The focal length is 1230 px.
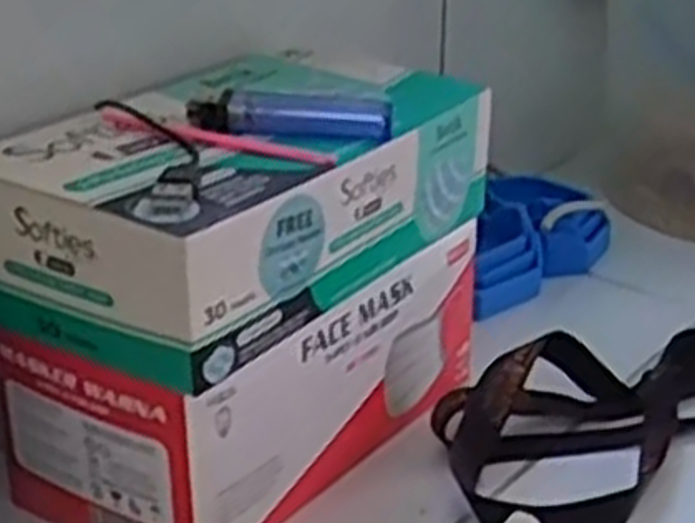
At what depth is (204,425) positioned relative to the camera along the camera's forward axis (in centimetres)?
44.8

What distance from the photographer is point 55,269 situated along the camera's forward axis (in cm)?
44.1

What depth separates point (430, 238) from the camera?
546mm

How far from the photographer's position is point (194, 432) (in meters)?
0.445

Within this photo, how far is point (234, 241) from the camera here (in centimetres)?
42.4

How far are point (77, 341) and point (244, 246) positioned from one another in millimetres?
72

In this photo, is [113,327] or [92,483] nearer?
[113,327]

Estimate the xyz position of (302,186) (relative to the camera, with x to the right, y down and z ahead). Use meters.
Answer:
(-0.016, -0.027, 0.454)

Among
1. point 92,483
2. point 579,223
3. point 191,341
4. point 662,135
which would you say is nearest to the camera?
point 191,341

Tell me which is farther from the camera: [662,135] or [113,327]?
[662,135]

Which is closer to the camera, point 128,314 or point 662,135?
point 128,314

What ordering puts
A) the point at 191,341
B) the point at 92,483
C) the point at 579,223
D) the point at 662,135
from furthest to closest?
the point at 662,135
the point at 579,223
the point at 92,483
the point at 191,341

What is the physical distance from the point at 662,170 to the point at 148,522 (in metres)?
0.472

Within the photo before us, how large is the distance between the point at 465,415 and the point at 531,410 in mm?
43

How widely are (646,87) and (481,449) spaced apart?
38.3 centimetres

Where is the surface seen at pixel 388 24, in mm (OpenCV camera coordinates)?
(26, -143, 757)

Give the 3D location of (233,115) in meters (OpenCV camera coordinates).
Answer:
(-0.044, -0.057, 0.498)

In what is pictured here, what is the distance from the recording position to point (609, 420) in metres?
0.574

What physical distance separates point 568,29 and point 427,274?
1.154ft

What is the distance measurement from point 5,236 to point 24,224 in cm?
1.1

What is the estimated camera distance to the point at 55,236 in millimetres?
436

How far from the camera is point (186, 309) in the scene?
417 mm

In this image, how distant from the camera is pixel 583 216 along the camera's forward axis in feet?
2.363
